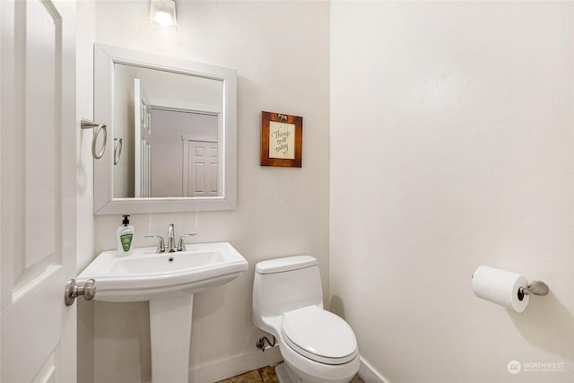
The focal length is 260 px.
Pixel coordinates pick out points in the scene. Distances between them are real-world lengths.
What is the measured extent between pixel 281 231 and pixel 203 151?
713mm

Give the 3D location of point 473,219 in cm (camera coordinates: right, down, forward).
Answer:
(73, 11, 102)

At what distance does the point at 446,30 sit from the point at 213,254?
1516 mm

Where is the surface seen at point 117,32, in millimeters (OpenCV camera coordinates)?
(-872, -819, 1342)

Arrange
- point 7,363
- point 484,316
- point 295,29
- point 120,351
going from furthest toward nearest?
point 295,29, point 120,351, point 484,316, point 7,363

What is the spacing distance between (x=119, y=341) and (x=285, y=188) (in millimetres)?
1233

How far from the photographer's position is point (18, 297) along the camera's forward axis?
0.42 m

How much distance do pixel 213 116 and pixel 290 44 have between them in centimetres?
74

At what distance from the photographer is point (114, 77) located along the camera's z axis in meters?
1.34

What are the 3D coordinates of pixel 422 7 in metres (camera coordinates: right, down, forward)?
(0.63, -0.85, 1.21)

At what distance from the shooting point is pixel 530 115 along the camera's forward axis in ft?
2.79

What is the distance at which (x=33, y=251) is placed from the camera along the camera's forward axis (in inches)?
19.1

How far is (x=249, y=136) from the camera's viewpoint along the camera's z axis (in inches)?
64.8

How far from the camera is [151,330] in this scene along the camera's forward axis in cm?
122

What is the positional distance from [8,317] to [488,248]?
4.28ft

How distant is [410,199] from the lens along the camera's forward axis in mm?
1276

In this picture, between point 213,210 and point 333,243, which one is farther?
point 333,243

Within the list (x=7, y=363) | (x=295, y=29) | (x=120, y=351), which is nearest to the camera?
(x=7, y=363)

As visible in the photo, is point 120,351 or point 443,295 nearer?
point 443,295

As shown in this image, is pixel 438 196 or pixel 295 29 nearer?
pixel 438 196

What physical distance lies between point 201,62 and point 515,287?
174cm

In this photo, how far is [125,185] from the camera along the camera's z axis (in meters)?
1.38

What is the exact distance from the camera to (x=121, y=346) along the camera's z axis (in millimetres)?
1341
